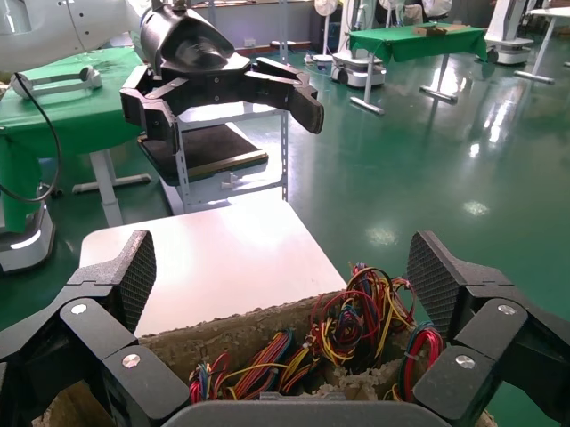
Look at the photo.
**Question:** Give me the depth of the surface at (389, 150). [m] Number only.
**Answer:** 3.05

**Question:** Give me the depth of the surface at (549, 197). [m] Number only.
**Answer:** 2.48

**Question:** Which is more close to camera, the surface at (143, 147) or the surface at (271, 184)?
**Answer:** surface at (271, 184)

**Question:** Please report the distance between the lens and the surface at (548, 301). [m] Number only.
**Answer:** 1.77

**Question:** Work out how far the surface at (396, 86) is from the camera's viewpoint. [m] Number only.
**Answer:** 4.46

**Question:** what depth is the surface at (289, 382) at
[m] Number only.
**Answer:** 0.43

